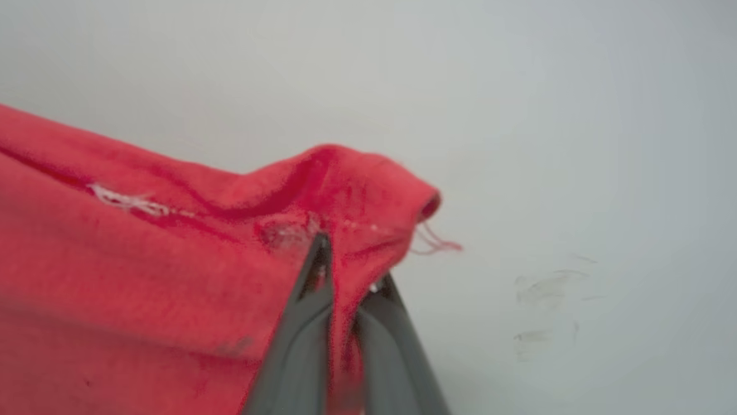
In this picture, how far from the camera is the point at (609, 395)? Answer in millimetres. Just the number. 670
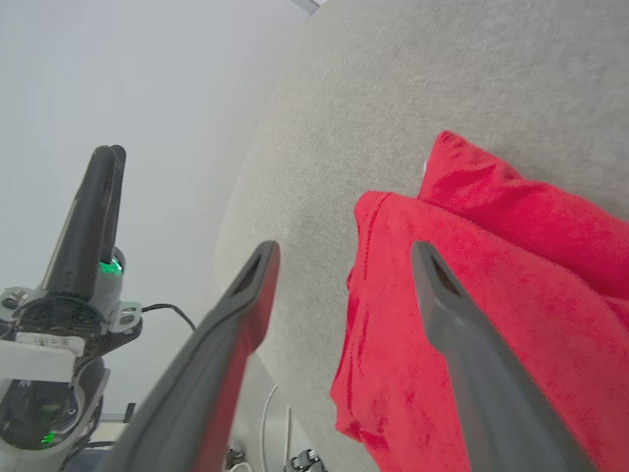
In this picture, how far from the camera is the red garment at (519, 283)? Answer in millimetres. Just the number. 132
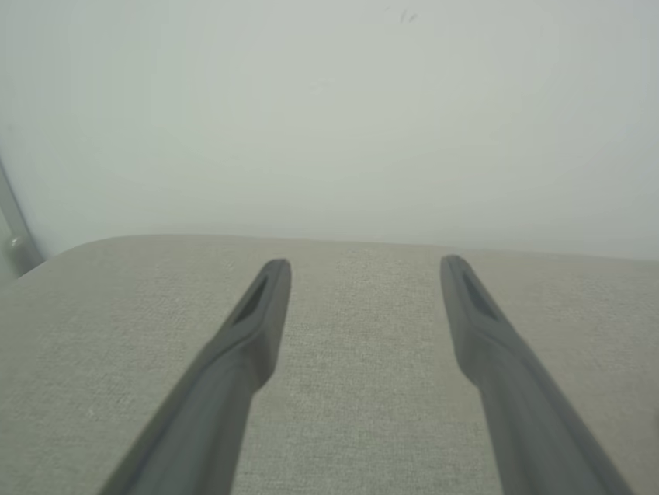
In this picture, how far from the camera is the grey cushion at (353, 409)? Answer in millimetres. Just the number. 249
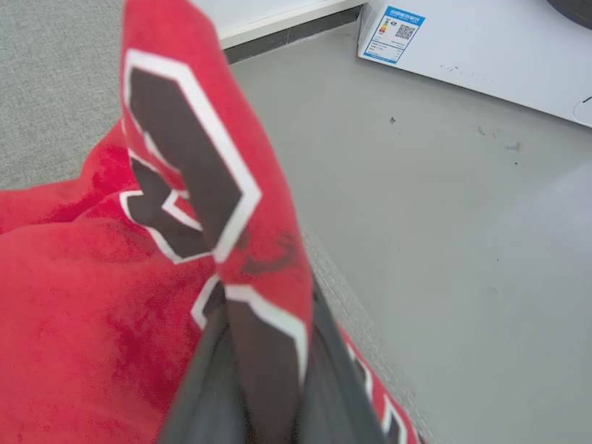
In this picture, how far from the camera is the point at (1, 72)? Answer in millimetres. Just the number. 186
